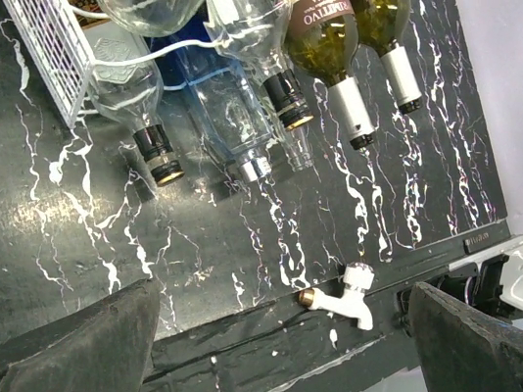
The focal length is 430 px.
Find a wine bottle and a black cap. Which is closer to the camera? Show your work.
Wine bottle: pixel (384, 38), depth ≈ 45.3 cm
Black cap: pixel (283, 90), depth ≈ 36.5 cm
Compare the depths: 36.5 < 45.3
Answer: black cap
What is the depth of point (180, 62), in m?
0.416
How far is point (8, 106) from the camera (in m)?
0.385
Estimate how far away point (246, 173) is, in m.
0.458
